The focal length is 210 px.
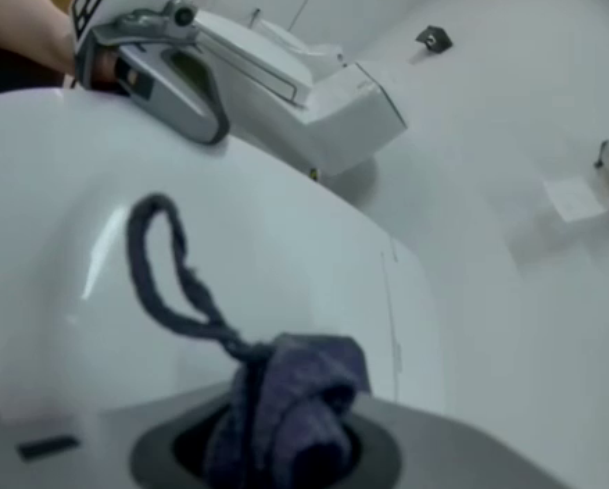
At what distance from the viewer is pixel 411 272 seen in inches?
13.33

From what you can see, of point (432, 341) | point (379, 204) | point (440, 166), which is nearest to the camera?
point (432, 341)

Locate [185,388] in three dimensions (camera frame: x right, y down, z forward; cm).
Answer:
(-5.7, 7.0, 7.7)

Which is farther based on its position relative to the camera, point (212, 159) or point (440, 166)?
point (440, 166)

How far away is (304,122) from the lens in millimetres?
594

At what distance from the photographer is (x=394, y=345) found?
0.718 feet

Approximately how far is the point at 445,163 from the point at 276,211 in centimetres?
72.0

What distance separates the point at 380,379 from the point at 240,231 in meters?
0.190

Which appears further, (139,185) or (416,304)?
(416,304)

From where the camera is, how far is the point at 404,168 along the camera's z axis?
771 millimetres

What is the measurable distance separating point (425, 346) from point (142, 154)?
0.392 m

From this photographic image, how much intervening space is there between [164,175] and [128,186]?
25 mm

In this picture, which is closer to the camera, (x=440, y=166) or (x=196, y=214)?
(x=196, y=214)

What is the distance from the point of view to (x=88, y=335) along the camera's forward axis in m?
0.057

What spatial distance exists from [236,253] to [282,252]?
0.039 meters

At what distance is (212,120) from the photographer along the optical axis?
0.132 meters

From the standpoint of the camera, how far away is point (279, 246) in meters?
0.159

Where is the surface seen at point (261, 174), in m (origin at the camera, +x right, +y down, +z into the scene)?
(-0.036, -0.062, 0.181)

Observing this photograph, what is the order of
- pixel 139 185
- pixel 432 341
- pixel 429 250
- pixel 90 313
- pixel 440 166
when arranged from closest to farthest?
pixel 90 313 → pixel 139 185 → pixel 432 341 → pixel 429 250 → pixel 440 166

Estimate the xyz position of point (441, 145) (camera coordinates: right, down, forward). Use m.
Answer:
(0.484, -0.355, 0.679)

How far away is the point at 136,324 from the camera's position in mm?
75

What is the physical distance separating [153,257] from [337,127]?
645mm

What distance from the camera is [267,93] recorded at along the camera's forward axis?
53.1cm
